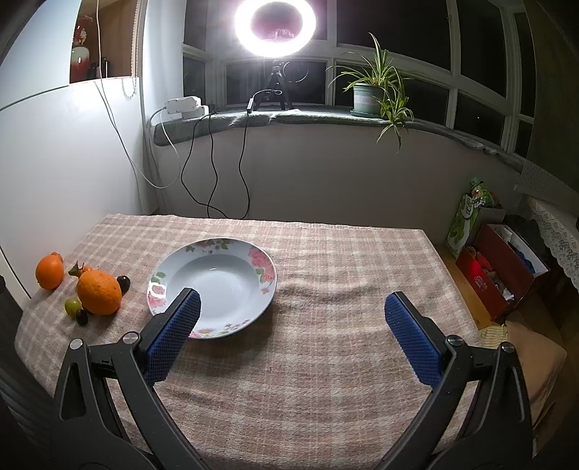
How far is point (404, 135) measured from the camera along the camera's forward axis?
1.930 feet

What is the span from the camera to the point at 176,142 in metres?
0.626

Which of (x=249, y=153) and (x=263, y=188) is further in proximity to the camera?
(x=263, y=188)

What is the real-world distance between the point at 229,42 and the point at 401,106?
120.5cm

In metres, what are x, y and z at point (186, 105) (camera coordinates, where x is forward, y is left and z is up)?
(0.593, 0.343, 0.402)

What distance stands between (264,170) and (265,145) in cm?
8.1

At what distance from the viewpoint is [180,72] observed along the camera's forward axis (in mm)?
732

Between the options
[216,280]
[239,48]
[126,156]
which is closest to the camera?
[216,280]

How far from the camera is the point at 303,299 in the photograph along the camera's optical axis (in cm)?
28.7

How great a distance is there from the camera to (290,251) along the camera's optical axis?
1.225 ft

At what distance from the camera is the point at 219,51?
101.9 centimetres

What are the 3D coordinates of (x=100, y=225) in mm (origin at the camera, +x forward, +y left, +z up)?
(428, 504, 8)

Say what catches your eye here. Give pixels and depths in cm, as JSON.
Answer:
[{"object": "potted plant", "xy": [369, 98], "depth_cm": 58.0}]

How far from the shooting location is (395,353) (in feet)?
0.679

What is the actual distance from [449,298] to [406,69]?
4.770 ft

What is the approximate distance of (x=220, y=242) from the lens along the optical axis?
1.116 feet

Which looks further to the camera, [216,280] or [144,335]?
[216,280]

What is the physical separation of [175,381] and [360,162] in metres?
0.691
